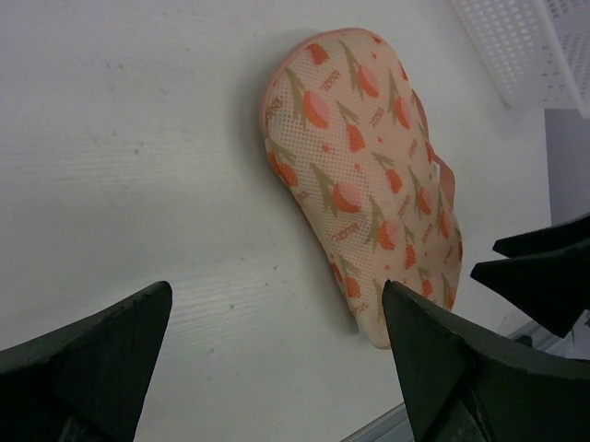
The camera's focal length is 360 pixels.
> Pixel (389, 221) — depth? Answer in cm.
About 32.2 cm.
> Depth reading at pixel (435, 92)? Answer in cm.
About 45.8 cm.
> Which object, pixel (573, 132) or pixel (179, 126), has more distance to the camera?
Pixel (573, 132).
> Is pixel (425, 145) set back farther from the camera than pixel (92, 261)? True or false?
True.
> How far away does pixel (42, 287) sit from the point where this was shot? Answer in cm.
About 21.6 cm.
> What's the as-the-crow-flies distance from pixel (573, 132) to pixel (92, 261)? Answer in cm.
About 80.8 cm.
